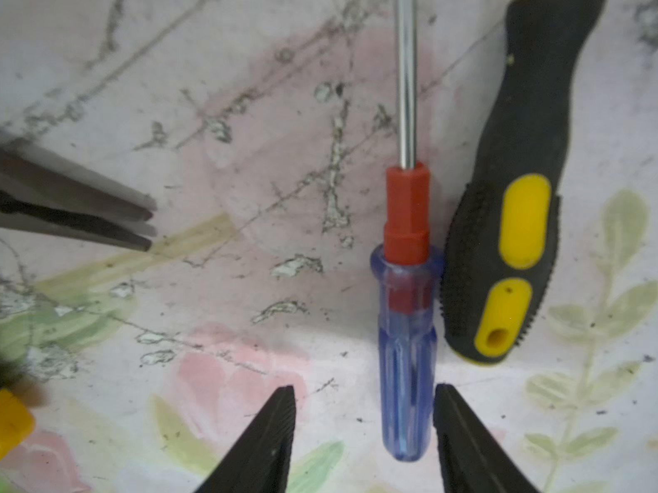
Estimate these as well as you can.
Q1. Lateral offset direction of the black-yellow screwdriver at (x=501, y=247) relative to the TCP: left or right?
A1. Confirmed: right.

